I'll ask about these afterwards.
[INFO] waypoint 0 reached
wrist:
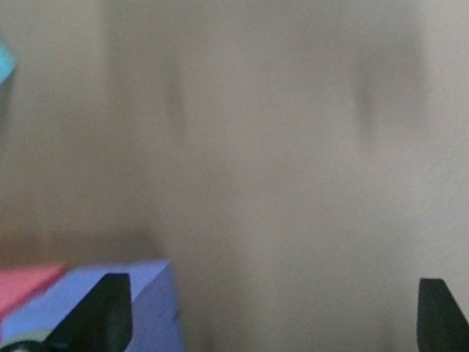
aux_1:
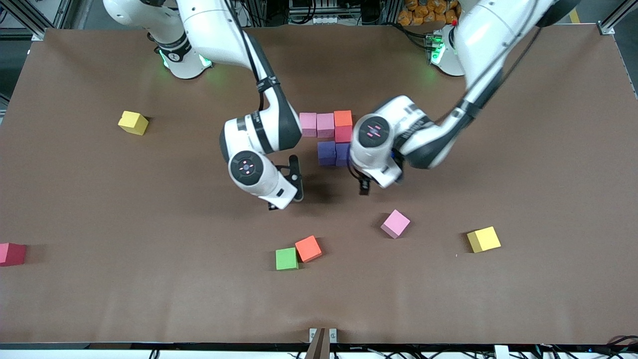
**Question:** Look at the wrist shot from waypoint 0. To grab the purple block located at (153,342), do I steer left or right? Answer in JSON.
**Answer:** {"result": "left"}

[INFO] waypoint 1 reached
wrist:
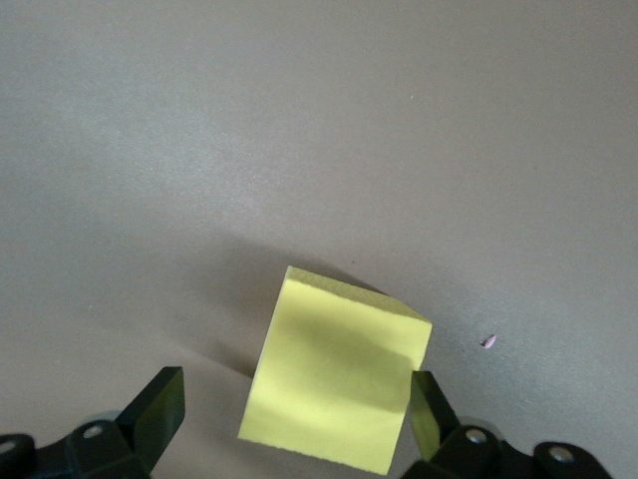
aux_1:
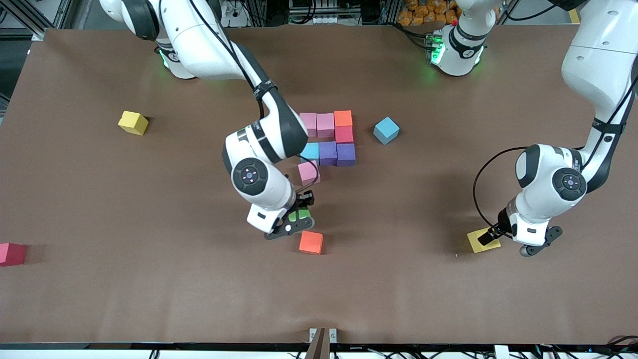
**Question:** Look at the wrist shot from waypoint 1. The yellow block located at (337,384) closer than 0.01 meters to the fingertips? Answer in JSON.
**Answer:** {"result": false}

